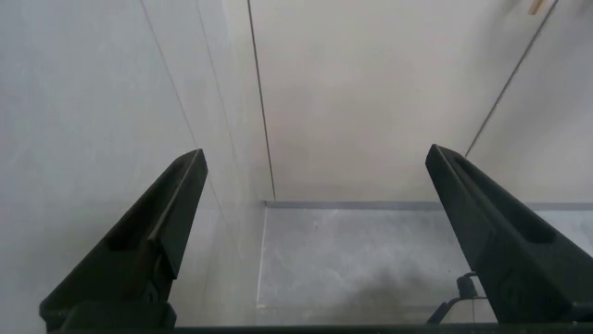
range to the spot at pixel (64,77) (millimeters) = 148
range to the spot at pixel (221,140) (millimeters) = 386
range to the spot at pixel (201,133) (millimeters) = 318
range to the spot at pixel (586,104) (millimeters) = 506
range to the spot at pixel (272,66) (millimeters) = 439
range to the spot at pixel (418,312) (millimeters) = 656
